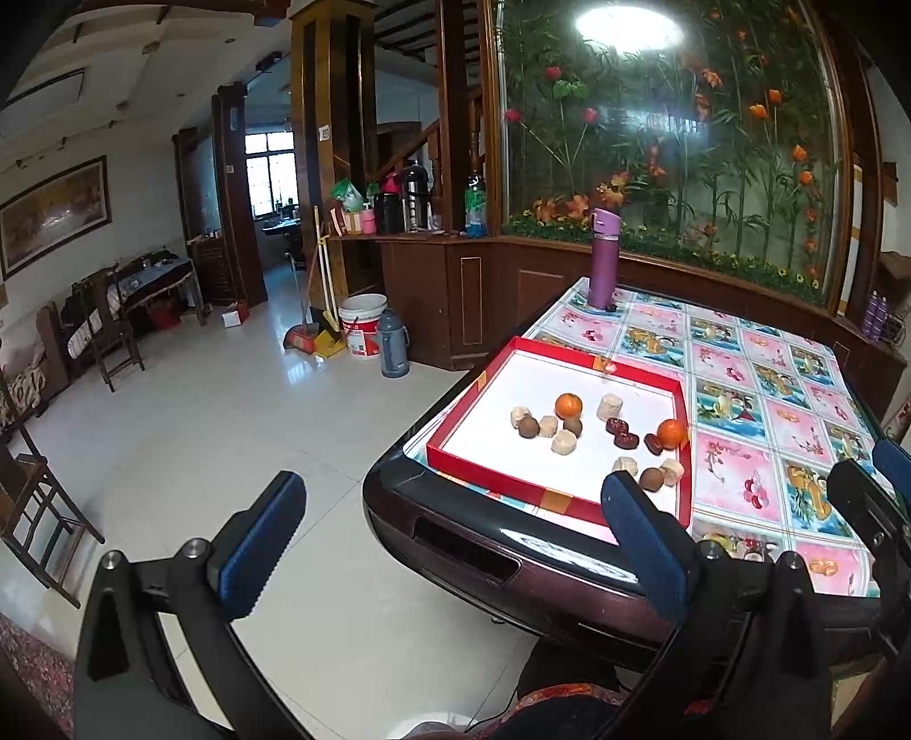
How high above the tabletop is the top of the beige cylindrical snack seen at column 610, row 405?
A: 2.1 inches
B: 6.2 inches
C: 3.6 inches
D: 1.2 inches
D: 1.2 inches
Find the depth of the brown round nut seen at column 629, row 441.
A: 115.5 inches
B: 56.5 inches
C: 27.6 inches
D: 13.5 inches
D: 13.5 inches
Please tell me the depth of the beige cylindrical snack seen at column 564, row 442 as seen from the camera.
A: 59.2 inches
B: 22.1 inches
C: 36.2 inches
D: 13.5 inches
D: 13.5 inches
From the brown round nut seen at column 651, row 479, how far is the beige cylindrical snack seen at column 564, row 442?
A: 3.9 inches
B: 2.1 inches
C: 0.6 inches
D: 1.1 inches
A: 3.9 inches
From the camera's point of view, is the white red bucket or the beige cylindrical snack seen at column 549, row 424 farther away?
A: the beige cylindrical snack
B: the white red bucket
B: the white red bucket
